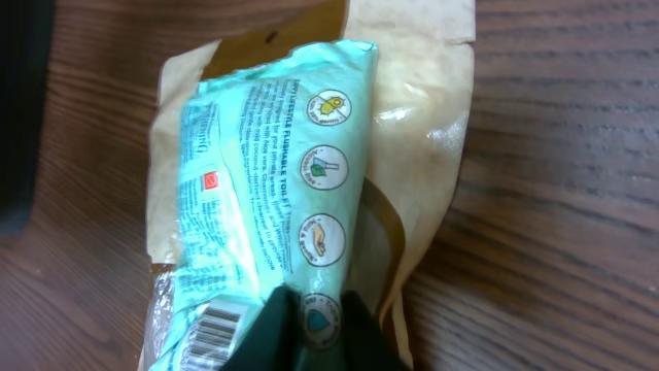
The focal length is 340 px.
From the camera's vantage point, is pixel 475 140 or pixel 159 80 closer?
pixel 475 140

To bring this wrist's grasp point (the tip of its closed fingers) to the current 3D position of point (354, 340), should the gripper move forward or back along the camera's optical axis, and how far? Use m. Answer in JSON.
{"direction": "back", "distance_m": 0.029}

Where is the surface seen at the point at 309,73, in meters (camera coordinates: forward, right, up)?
(0.108, -0.006, 0.035)

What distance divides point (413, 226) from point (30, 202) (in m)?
0.302

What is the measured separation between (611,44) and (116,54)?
0.795ft

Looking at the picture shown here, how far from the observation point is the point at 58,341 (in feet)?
0.802

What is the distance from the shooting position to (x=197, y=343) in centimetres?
9.6

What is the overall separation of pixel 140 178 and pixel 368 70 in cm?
15.4

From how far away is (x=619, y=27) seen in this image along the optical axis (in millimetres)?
94

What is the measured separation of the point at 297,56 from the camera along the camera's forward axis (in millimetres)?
117

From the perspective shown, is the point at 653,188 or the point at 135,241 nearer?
the point at 653,188

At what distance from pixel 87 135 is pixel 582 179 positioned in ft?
0.883

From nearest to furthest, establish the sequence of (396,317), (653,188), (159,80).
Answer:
(653,188) → (396,317) → (159,80)

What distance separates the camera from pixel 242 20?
0.158 metres

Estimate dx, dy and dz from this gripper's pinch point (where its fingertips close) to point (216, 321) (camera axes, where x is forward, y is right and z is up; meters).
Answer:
(0.002, -0.032, -0.005)

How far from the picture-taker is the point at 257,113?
105mm

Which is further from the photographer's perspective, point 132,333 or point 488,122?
point 132,333

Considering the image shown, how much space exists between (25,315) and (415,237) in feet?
1.080

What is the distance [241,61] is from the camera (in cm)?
14.9

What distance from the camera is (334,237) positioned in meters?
0.086

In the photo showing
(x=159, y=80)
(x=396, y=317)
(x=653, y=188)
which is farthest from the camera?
(x=159, y=80)

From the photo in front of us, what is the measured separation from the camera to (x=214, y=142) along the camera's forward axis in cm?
11.0

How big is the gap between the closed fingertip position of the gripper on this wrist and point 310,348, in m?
0.017

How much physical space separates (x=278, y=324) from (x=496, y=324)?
78 mm

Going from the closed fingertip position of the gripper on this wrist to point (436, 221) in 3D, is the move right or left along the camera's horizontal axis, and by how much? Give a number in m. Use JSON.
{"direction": "right", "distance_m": 0.038}

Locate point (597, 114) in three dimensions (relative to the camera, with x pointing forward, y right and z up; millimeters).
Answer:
(96, 79, 20)

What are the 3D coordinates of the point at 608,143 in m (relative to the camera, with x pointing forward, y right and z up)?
(0.095, 0.081, 0.012)
